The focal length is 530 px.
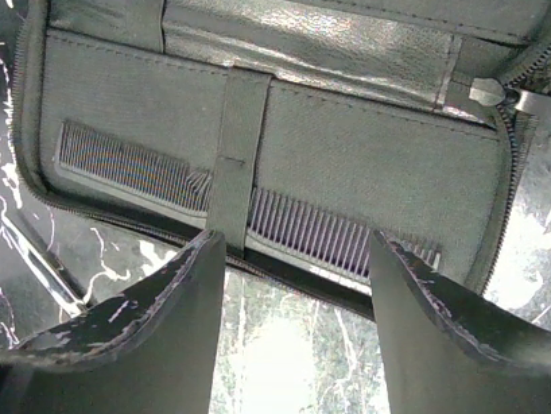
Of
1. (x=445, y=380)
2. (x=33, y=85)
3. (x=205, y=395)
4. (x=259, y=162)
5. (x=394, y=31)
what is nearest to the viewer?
(x=445, y=380)

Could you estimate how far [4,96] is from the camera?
27.7 centimetres

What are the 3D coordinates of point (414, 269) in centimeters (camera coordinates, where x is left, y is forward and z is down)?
(-2.9, 11.0, 1.3)

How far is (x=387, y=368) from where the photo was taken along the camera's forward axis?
0.12 m

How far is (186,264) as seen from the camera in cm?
11.7

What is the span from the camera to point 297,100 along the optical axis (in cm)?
20.6

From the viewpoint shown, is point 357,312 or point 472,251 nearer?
point 472,251

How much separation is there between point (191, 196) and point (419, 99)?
10.7 centimetres

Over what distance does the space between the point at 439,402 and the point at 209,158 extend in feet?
0.55

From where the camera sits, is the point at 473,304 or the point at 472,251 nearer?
the point at 473,304

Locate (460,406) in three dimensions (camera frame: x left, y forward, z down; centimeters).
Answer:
(-2.3, 6.7, 2.5)

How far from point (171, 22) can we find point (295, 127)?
67mm

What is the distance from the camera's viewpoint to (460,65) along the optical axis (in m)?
0.18

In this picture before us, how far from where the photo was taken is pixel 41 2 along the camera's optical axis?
23.2 centimetres

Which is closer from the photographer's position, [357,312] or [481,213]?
[481,213]

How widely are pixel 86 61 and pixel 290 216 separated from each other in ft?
0.38

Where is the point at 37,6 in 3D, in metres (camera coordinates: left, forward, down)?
(0.106, 0.232, -0.089)

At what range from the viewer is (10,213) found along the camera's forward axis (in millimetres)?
312

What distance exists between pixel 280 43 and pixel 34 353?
0.16 metres

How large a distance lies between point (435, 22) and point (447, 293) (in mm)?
111

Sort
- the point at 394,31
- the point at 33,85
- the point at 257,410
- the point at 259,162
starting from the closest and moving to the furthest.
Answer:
the point at 394,31
the point at 259,162
the point at 33,85
the point at 257,410

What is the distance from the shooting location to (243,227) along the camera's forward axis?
0.23 meters

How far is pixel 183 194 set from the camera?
237mm
